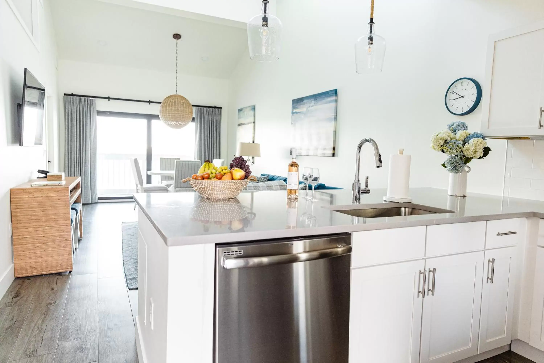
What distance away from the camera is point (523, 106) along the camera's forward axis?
6.78ft

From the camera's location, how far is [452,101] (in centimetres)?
286

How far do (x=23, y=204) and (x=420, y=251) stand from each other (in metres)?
3.17

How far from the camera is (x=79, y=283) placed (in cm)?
295

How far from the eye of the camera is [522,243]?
192cm

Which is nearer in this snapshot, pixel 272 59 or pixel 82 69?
pixel 272 59

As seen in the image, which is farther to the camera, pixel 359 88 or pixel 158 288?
pixel 359 88

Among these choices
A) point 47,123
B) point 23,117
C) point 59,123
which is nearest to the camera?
point 23,117

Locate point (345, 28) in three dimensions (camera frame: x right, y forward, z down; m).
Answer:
(0.89, 4.16, -1.85)

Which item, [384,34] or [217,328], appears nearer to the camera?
[217,328]

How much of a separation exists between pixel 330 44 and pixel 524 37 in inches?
106

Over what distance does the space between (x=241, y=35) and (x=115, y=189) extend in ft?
14.6

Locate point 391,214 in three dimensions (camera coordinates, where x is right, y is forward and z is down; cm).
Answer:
(75, 217, 21)

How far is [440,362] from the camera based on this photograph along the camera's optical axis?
1710 mm

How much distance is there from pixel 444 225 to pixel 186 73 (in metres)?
7.34

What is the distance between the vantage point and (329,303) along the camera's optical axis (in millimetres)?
1358

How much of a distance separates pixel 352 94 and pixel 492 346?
2945mm

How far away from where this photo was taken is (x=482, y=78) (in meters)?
2.62

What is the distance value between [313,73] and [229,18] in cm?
135

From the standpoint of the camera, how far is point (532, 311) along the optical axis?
191 centimetres

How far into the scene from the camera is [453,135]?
2.32m

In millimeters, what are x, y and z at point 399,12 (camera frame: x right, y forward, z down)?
(1265, 3426, -1685)

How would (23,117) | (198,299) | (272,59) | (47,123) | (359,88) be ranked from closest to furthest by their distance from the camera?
(198,299) → (272,59) → (23,117) → (359,88) → (47,123)
